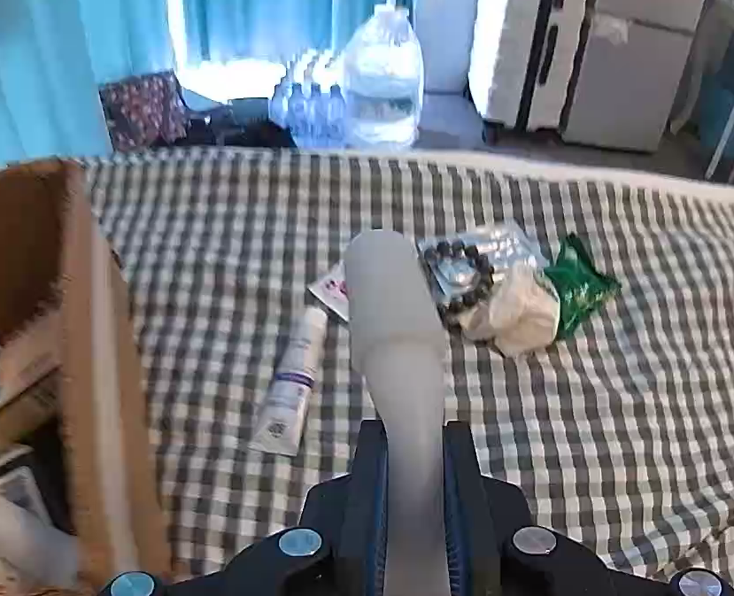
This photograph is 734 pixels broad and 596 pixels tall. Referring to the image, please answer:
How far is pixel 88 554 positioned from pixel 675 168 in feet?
6.832

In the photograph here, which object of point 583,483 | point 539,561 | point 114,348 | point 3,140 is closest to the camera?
point 539,561

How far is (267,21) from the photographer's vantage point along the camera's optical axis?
1.914 m

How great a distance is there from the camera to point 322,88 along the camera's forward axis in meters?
1.585

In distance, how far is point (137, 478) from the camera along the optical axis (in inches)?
9.89

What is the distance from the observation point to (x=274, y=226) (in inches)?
18.18

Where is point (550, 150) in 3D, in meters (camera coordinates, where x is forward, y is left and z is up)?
(1.730, -0.615, 0.501)

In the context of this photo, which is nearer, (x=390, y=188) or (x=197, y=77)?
(x=390, y=188)

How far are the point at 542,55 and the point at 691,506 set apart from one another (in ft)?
5.115

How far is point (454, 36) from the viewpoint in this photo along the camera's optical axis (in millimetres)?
1877

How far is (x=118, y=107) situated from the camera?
146.8 centimetres

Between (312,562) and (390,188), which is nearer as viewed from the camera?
(312,562)

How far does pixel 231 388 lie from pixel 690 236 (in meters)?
0.429

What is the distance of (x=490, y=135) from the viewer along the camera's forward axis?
5.719 ft

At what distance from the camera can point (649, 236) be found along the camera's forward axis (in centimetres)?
46.0

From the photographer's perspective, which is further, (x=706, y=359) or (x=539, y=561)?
(x=706, y=359)

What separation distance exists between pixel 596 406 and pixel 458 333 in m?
0.117

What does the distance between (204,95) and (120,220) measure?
1529 millimetres

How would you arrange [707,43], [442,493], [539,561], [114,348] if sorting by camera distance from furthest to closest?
[707,43], [114,348], [442,493], [539,561]

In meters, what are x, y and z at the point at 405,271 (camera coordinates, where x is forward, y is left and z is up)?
(0.150, -0.011, 0.007)

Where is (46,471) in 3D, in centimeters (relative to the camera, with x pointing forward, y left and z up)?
(28.1, 19.8, -10.5)

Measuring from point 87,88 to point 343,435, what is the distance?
1289 mm

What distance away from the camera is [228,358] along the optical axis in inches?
15.27
